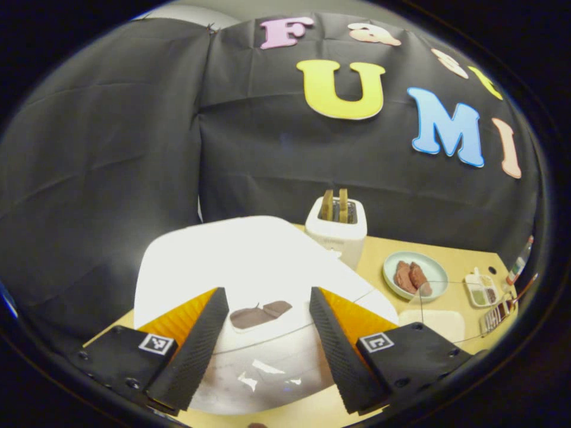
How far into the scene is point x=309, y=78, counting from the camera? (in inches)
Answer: Roughly 22.8 in
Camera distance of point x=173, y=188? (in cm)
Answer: Roughly 74.5 cm
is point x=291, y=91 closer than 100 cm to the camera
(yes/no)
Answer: Yes
